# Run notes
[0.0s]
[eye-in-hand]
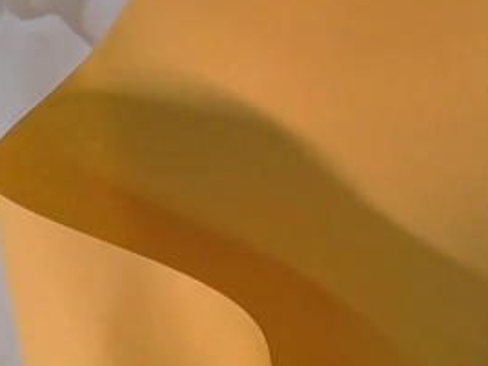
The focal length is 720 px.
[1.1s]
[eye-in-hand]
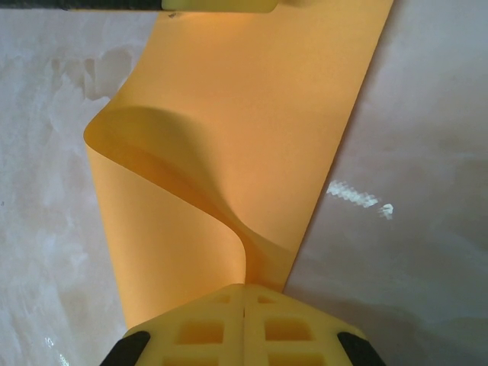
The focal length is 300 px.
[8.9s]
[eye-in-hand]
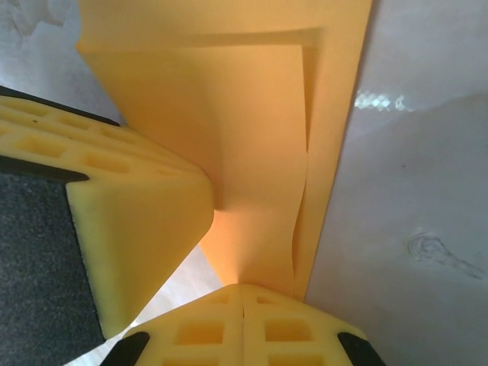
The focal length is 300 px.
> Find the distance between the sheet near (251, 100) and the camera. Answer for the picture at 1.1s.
9.6 centimeters
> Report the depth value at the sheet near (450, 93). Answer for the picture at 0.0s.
10.5 centimeters
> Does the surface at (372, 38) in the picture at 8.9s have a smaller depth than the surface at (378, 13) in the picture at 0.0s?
yes
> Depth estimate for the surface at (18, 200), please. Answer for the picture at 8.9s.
4.3 centimeters
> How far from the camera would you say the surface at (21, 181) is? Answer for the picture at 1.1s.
18.4 centimeters
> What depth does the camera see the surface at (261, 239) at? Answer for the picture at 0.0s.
12.0 centimeters
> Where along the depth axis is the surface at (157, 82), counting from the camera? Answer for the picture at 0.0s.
13.5 centimeters
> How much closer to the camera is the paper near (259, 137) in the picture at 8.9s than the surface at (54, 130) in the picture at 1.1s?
9.2 centimeters
